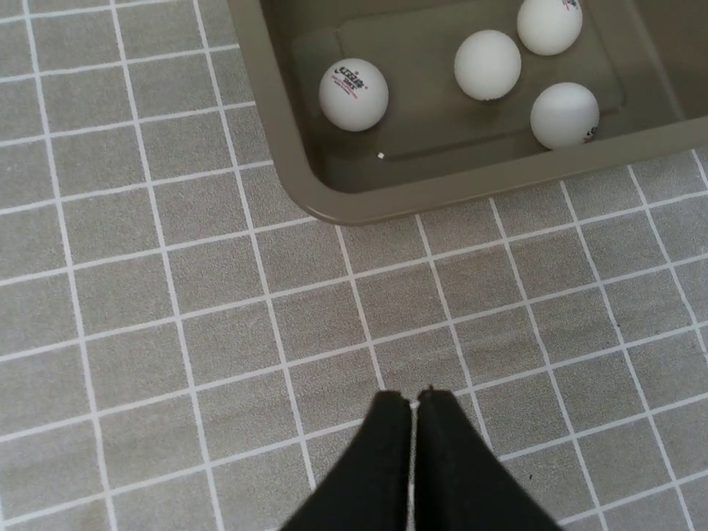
<question>How far back from the lens is the spot at <113, 206> (meters)? Tell me briefly.</question>
<answer>The camera is separated from the spot at <113, 206> by 0.378 m.</answer>
<question>How far back from the lens is the spot at <605, 315> (meters)? Tell me briefly.</question>
<answer>The camera is separated from the spot at <605, 315> by 0.385 m.</answer>
<question>How far back from the lens is the spot at <410, 23> (meters)? Tell me briefly.</question>
<answer>The camera is separated from the spot at <410, 23> by 0.431 m.</answer>
<question>How far back from the lens is the spot at <7, 169> (meters)? Tell me briefly.</question>
<answer>The camera is separated from the spot at <7, 169> by 0.380 m.</answer>
